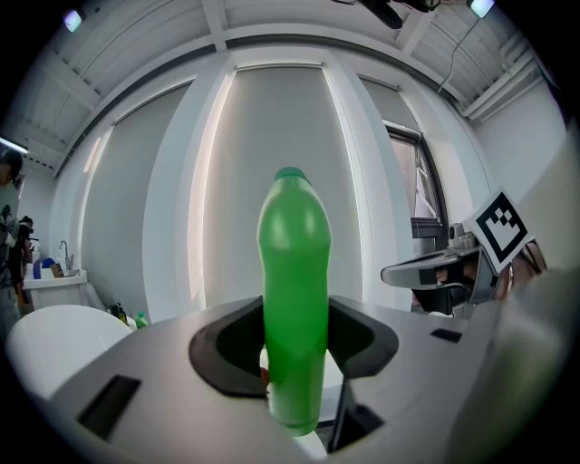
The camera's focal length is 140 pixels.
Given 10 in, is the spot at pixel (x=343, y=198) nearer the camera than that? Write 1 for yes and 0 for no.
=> 0
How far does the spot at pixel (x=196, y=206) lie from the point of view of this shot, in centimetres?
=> That's 54.5 cm.
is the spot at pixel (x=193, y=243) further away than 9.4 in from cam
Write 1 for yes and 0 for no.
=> 1
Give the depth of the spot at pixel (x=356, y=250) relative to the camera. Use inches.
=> 23.4 in, roughly.
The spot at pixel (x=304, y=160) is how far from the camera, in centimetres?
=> 63.8 cm, roughly.
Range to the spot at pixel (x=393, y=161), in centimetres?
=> About 44.6 cm from the camera.
